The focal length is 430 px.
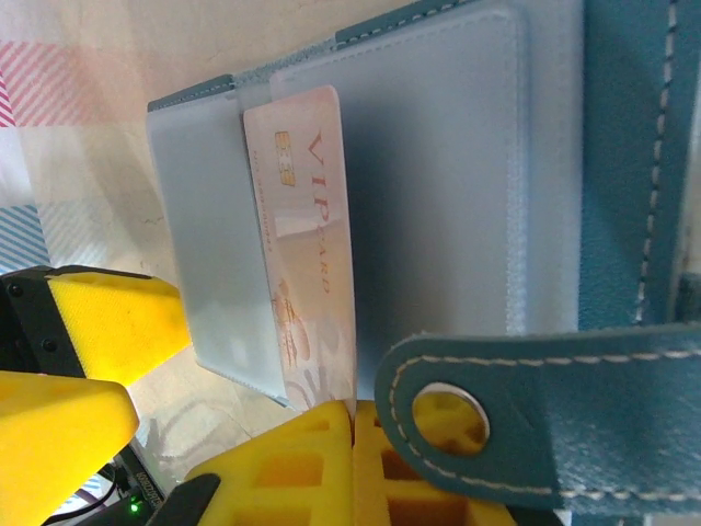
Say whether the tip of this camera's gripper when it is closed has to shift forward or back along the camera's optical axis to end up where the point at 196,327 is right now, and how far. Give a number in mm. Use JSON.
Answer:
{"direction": "forward", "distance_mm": 68}

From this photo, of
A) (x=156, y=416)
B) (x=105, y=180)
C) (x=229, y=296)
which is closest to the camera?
(x=229, y=296)

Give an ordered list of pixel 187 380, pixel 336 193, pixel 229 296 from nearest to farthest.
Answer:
pixel 336 193
pixel 229 296
pixel 187 380

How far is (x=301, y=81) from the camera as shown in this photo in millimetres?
88

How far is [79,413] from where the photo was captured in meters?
0.10

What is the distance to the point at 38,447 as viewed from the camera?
94mm

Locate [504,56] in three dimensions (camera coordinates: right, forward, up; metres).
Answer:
(0.023, 0.061, 0.030)

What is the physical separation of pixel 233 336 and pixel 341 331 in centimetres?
6.6

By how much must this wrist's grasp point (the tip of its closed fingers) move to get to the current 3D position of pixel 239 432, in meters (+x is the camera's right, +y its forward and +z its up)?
(-0.048, 0.095, -0.038)

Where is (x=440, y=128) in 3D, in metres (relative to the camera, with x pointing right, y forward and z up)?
(0.016, 0.070, 0.022)

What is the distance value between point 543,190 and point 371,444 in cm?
4.8

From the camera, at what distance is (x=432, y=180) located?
2.88 inches

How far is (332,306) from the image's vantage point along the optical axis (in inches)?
3.52

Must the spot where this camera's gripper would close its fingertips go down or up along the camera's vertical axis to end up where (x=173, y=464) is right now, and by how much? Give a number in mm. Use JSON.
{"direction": "down", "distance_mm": 99}

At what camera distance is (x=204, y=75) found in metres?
0.14

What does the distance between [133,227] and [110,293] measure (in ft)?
0.22

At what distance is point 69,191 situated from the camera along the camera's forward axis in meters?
0.32

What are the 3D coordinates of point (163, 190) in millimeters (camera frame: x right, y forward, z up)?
(-64, 151, 26)

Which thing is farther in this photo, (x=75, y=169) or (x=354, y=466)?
(x=75, y=169)

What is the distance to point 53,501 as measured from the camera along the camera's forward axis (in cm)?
9.7

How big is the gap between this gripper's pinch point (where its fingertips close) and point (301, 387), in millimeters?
25

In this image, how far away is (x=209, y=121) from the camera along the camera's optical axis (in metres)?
0.12

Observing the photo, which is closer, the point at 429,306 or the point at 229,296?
the point at 429,306

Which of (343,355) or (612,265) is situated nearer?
(612,265)

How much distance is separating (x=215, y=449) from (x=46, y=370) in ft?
0.28

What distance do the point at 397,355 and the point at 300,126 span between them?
1.95 inches

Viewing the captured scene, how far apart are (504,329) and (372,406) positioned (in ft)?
0.11
